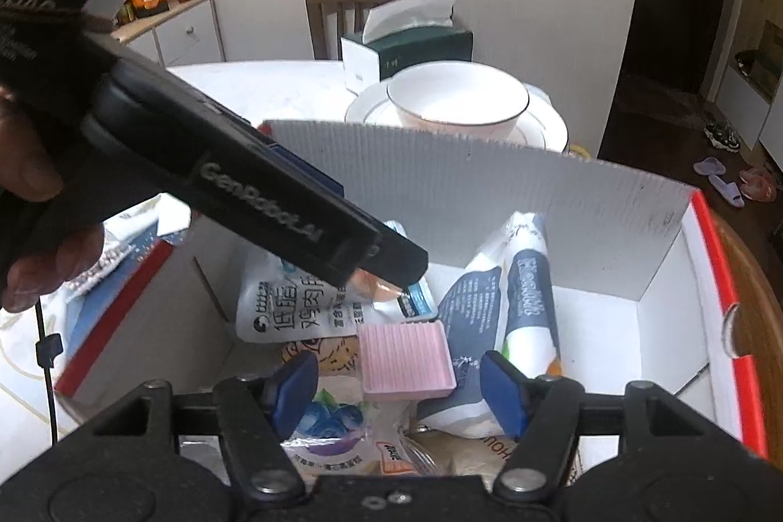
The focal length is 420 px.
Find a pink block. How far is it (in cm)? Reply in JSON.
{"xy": [404, 360], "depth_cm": 19.9}
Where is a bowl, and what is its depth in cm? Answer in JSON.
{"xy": [471, 99], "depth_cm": 35.1}
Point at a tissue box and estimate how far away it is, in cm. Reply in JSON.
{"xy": [376, 60], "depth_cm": 43.7}
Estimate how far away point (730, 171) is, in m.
1.705
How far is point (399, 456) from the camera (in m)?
0.180
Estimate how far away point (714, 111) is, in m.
2.096
